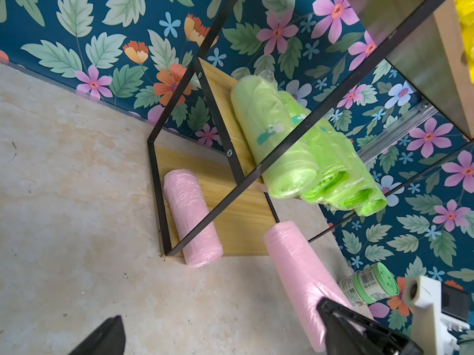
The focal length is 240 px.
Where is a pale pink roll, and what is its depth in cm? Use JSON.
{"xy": [308, 280], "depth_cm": 26.0}
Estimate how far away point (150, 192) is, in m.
0.378
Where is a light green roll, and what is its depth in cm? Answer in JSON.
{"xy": [266, 121], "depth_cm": 24.2}
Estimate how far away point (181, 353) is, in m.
0.277
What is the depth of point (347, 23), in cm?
45.0
